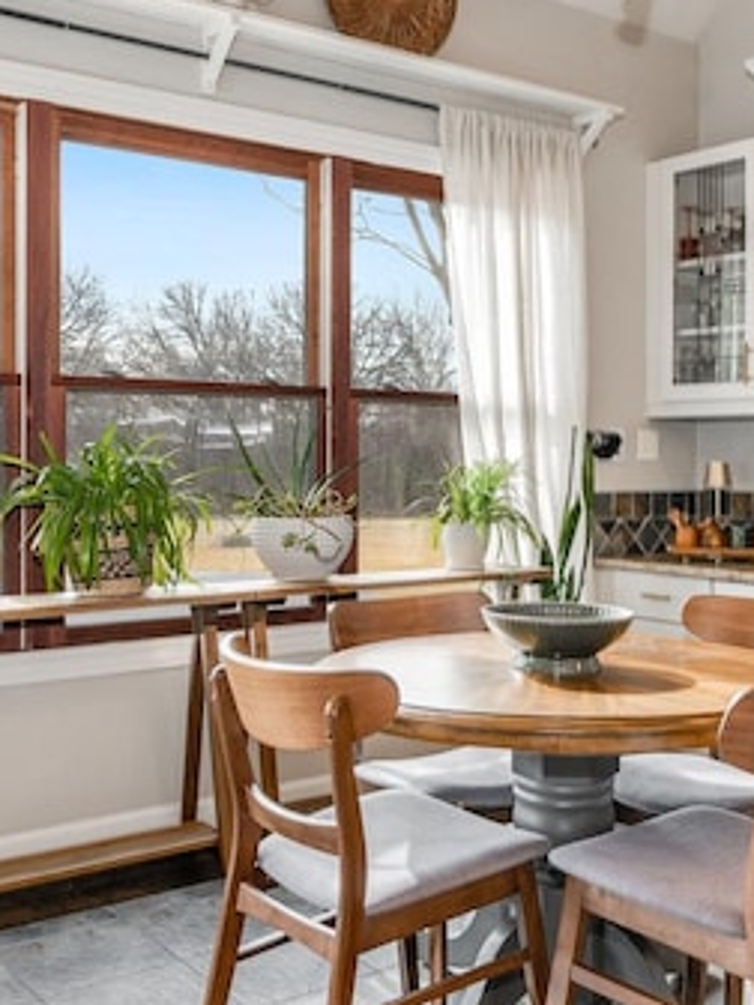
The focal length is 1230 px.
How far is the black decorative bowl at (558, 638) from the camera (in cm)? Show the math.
Opposite edges: (483, 615), (631, 623)
True span ≈ 30.1 cm
Span in the image = √((631 - 483)² + (623 - 615)²) = 148 px
Distance from the camera = focal length × true span / span in the image = 1230 × 30.1 / 148 = 250.2 cm
